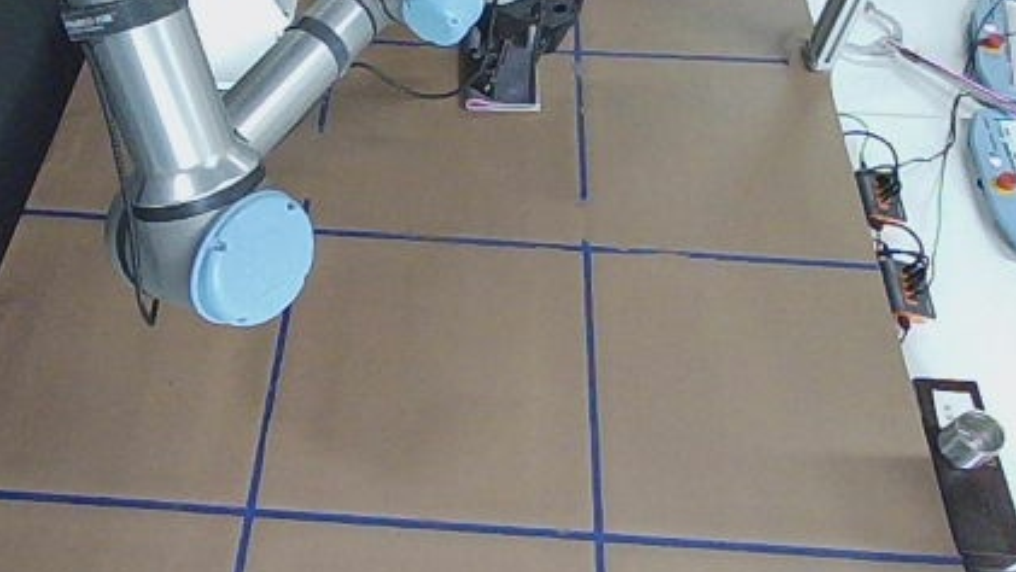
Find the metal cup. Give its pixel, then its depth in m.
(968, 440), 1.079 m
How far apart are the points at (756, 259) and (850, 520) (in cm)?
36.7
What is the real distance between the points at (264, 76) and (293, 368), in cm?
38.6
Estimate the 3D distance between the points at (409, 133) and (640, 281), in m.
0.411
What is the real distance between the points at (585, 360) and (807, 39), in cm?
70.8
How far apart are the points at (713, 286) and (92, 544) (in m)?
0.838
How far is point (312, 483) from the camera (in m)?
1.041
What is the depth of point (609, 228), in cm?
125.8
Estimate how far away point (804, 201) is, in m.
1.280
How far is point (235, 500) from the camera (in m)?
1.029
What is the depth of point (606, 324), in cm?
116.6
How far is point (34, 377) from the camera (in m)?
1.121
